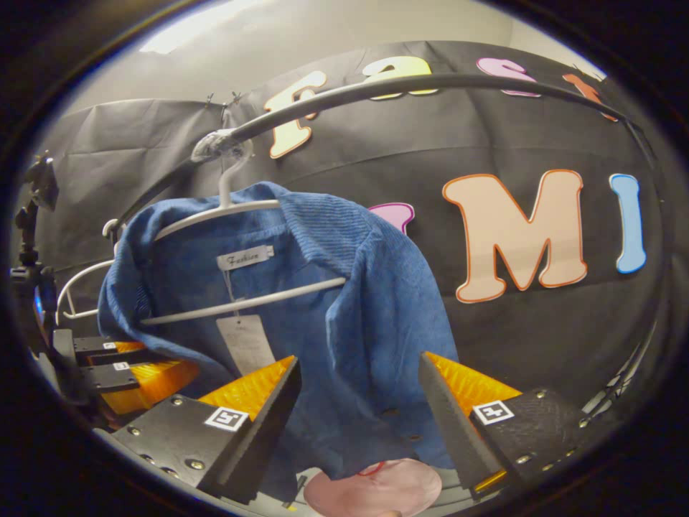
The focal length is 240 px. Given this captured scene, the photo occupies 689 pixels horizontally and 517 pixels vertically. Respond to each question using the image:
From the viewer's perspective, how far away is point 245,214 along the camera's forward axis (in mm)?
191

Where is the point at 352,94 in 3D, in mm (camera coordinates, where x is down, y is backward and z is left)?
(-146, -136, -4)

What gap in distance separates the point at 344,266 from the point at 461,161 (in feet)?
1.41

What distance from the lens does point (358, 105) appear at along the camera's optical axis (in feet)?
1.67

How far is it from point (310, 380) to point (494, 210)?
0.47 metres

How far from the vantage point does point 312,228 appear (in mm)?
177

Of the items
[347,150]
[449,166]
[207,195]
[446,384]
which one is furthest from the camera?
[207,195]

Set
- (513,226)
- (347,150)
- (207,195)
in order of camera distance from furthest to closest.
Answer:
1. (207,195)
2. (347,150)
3. (513,226)

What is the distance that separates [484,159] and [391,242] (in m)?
0.41

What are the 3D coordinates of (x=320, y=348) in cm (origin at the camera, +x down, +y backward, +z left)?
(9.5, -19.8, 2.3)

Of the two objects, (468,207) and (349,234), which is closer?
(349,234)

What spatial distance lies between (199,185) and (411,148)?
2.199 ft

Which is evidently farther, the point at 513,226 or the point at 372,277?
the point at 513,226

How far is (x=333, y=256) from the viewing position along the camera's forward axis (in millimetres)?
176

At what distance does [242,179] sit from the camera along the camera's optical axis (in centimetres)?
69.2

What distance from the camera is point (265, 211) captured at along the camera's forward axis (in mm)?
193

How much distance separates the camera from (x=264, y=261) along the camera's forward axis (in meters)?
0.19

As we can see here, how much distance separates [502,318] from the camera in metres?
0.42

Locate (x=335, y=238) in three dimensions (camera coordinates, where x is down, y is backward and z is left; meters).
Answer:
(-0.018, -0.182, 0.007)

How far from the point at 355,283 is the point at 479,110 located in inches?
22.79

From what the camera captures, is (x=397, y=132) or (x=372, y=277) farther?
(x=397, y=132)

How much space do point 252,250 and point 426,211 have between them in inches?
15.40

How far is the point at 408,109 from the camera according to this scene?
45.5 cm
